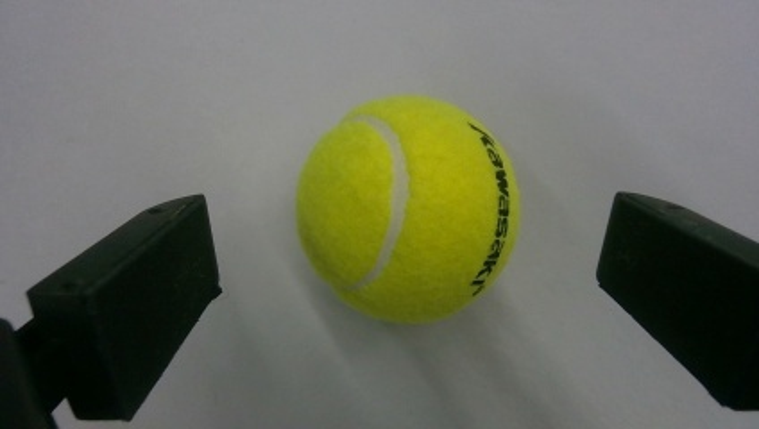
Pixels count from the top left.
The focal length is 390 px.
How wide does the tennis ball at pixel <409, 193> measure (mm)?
About 60 mm.

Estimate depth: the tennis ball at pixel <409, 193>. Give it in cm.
About 9.2 cm.

